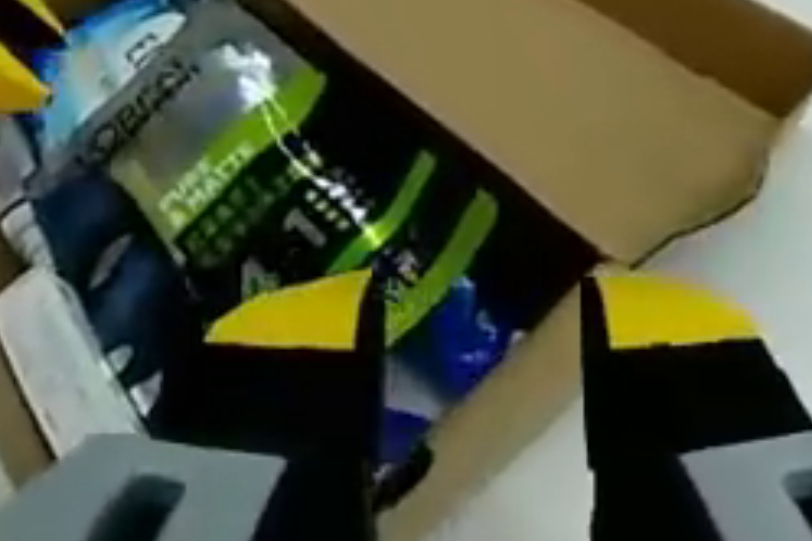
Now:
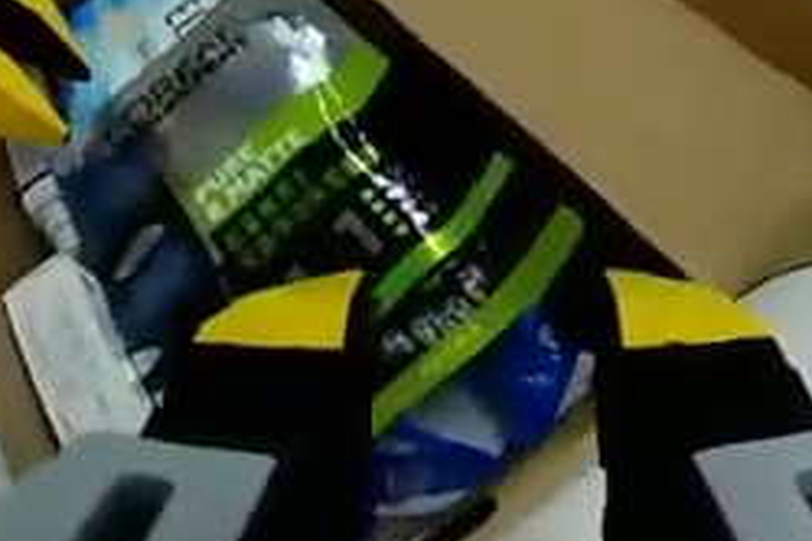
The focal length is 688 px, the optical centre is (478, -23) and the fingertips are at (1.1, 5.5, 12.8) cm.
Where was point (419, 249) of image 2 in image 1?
[358, 240]
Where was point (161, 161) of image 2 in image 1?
[127, 178]
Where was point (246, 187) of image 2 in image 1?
[204, 196]
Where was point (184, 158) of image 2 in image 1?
[147, 174]
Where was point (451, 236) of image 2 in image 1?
[387, 226]
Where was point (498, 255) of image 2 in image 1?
[428, 240]
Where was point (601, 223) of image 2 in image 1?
[516, 206]
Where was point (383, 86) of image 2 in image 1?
[322, 99]
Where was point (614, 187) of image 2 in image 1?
[533, 177]
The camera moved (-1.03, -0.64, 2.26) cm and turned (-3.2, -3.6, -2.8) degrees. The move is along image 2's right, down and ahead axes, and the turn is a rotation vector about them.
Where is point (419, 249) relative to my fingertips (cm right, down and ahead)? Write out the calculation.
In image 1: (358, 240)
Lens distortion: significant, but it mostly cancels in the depth
Without the rotation = (358, 240) rotated by (3.2, 3.6, 2.8) degrees = (393, 190)
Parallax in y = 190 - 249 = -59 px
Pixels from centre = 190 - (-23) = 213 px
Depth = (focal length × move down - pixels from centre × move ahead) / parallax = (688 × (-0.64) - 213 × 2.26) / (-59) = (-440.32 - 481.38) / (-59) = -921.7 / (-59) = 15.6 cm
Right of the camera ≈ -1.4 cm
Down from the camera ≈ 6.5 cm
Offset = (right, down, depth) - fingertips = (-1.4, 6.5, 15.6) - (1.1, 5.5, 12.8) = (-2.5, 1.0, 2.8) cm
Would closing now pinch that exact spot? no
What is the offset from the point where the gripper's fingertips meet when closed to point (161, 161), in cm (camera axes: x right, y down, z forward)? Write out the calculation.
In image 1: (127, 178)
Lens distortion: too large to triangulate
Depth ≈ 19.8 cm
Right of the camera ≈ -10.1 cm
Down from the camera ≈ 5.9 cm
Offset = (right, down, depth) - fingertips = (-10.1, 5.9, 19.8) - (1.1, 5.5, 12.8) = (-11.2, 0.4, 7.0) cm
Would closing now pinch that exact spot? no
